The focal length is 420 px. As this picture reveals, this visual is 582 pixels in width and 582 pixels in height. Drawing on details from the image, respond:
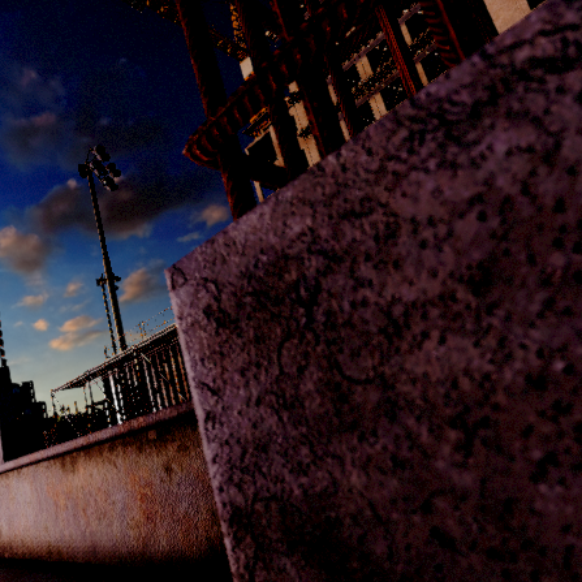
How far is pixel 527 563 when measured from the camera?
0.85ft

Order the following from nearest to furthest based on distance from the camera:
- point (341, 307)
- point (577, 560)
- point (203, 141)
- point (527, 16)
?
point (577, 560) → point (527, 16) → point (341, 307) → point (203, 141)

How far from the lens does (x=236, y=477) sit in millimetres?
435

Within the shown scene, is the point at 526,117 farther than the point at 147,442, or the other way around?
the point at 147,442

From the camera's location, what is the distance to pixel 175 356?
16.7 meters

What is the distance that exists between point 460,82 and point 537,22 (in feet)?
0.17

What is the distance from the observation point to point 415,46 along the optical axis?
3407cm

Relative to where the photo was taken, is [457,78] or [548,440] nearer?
[548,440]

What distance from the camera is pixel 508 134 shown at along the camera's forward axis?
270 mm

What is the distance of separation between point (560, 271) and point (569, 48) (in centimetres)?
13

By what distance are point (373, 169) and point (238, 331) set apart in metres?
0.21

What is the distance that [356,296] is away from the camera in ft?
1.13

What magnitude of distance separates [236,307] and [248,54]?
73.6 m

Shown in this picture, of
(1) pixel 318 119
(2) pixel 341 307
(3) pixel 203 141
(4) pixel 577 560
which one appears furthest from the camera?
(3) pixel 203 141

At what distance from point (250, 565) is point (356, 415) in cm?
22

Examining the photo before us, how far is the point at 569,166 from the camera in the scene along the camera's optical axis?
25 centimetres

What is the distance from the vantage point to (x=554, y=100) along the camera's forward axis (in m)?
0.25

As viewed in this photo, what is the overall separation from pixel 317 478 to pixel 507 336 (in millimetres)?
207

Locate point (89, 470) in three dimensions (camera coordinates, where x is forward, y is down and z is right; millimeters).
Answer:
(1247, 537, -598)

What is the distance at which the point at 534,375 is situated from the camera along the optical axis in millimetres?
258

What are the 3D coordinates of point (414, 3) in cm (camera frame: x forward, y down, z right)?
(3527, -2410, 1045)

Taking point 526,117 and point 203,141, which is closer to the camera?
point 526,117

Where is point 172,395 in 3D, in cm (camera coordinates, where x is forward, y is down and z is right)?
(1664, 417, -468)
